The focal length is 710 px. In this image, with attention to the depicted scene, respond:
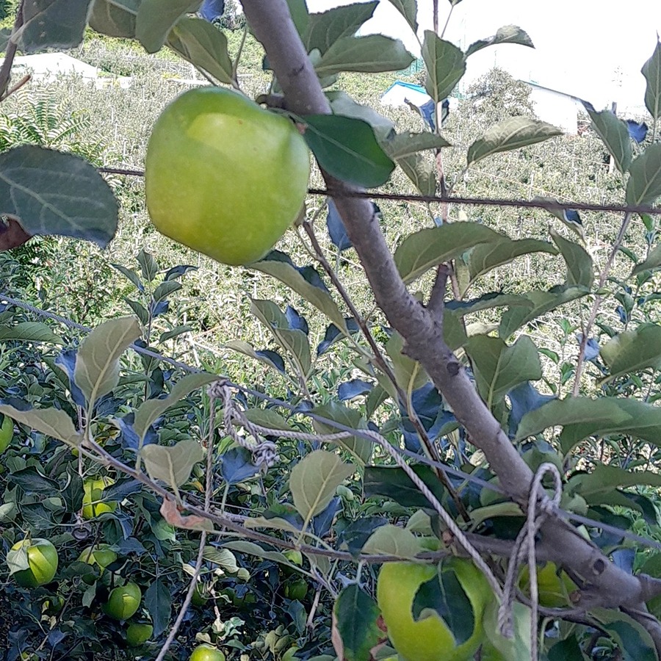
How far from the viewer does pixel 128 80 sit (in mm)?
8297

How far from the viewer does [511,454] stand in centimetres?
47

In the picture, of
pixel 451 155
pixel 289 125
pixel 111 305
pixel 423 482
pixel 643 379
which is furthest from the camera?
pixel 451 155

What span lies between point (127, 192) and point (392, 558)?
15.3 feet

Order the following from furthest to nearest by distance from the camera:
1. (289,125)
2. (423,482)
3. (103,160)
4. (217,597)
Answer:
(103,160), (217,597), (423,482), (289,125)

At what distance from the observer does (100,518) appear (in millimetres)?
1046

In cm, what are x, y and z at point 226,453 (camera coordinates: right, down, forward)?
(-12, 14, 81)

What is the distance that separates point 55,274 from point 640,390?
8.27 feet

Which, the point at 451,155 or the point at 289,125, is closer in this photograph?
the point at 289,125

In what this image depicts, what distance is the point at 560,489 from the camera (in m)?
0.48

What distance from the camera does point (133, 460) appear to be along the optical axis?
44.4 inches

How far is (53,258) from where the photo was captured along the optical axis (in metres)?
3.40

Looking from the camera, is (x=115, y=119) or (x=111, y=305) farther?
(x=115, y=119)

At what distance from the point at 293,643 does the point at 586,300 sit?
62.1 inches

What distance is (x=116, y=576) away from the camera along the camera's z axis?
1.17 meters

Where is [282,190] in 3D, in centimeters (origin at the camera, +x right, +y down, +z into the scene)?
(-2, -7, 36)

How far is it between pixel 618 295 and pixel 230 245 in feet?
3.21

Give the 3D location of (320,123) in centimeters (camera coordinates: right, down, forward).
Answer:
(0, -10, 34)

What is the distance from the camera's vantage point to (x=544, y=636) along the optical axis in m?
0.63

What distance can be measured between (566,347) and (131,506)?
1.90m

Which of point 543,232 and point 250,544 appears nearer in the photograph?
point 250,544

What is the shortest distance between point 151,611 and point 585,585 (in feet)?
2.34

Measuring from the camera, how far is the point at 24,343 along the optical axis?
157 cm
